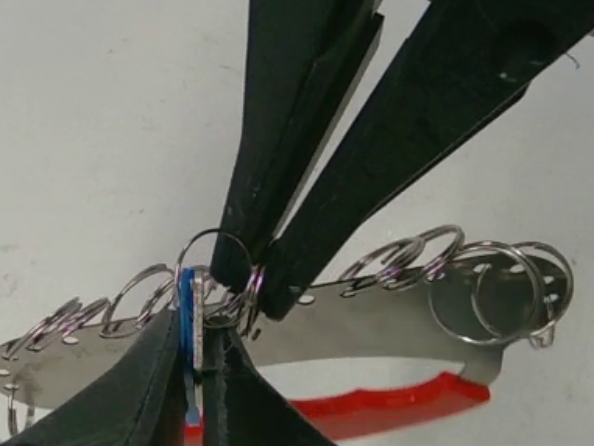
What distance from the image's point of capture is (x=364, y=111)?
11.4cm

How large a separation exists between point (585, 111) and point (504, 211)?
111 millimetres

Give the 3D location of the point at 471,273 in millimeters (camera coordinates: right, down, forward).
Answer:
(35, 11, 143)

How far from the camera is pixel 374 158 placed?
11.6 cm

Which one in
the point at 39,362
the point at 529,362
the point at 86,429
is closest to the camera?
the point at 86,429

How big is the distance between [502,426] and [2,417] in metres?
0.335

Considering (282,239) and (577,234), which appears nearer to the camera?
(282,239)

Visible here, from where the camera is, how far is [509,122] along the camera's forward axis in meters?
0.544

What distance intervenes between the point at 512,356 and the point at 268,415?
40.1 centimetres

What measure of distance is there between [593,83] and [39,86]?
0.461 metres

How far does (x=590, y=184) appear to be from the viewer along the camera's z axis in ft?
1.688

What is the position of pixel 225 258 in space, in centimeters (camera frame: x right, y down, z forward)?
(-1.6, 0.7, 14.2)

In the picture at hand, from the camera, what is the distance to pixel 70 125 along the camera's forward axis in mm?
564

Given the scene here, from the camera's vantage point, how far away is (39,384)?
0.173m

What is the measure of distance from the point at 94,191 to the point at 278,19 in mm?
453

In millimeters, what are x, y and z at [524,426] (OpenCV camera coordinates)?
(141, 128, 435)

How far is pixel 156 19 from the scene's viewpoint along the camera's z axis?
617mm

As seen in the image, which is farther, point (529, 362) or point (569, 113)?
point (569, 113)

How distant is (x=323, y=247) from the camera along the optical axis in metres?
0.132

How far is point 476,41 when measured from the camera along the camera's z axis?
0.321 feet

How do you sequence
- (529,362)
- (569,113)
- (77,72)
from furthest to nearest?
(77,72) > (569,113) > (529,362)

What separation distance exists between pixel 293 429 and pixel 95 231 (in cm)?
45.9
